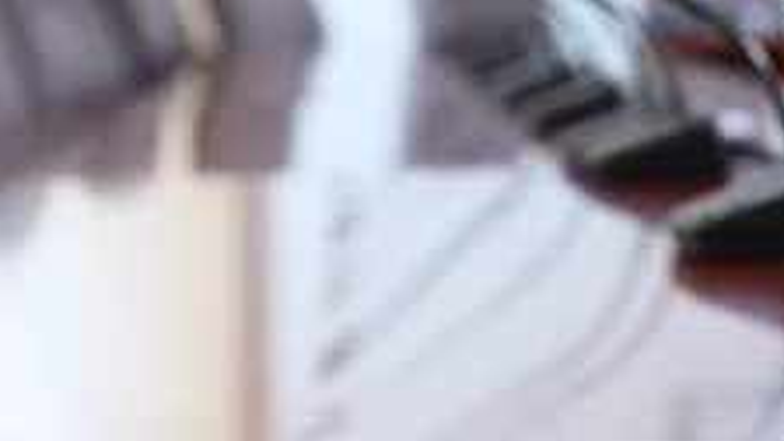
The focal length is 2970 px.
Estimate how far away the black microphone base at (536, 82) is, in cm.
431.6
